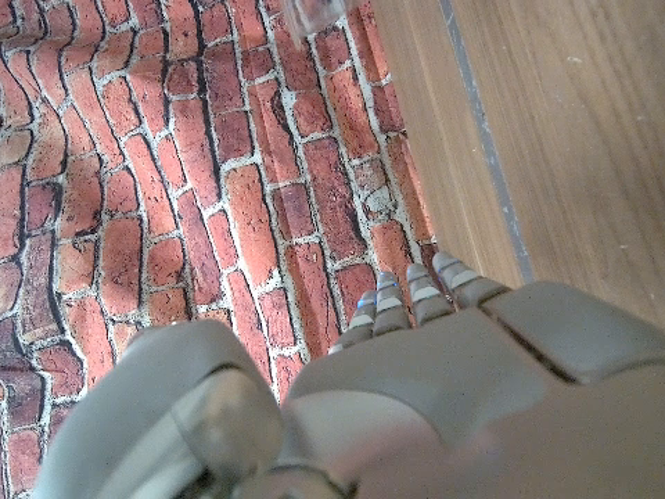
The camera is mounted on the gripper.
what is distance between point <205, 25> and point <517, 69>
(in centimetres) Digits only.
67.3
Please report the distance between the lens and point <517, 69>. (in centimetres) Digits only.
19.0
is point <394, 167> further away than 80 cm from cam
no
